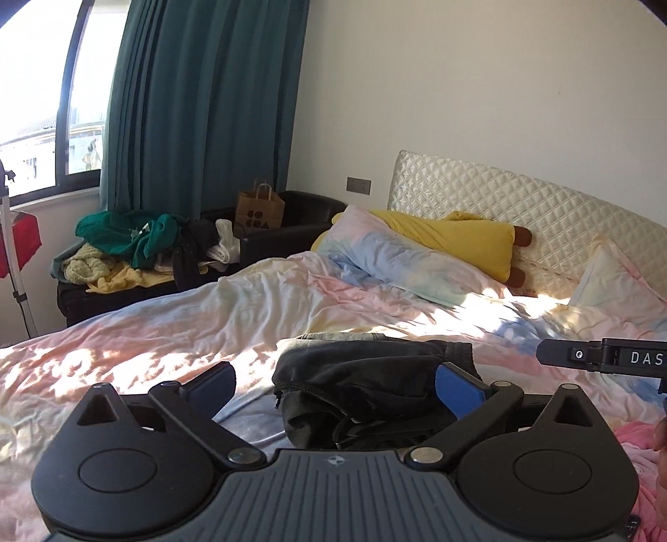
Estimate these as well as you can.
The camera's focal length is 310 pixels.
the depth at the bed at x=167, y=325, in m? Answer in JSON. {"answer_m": 0.67}
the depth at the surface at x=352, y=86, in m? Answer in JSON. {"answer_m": 1.68}
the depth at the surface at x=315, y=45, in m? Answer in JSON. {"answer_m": 1.75}
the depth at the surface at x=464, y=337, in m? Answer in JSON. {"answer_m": 0.79}
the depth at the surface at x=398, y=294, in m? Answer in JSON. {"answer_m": 1.01}
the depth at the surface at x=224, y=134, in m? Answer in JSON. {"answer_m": 1.69}
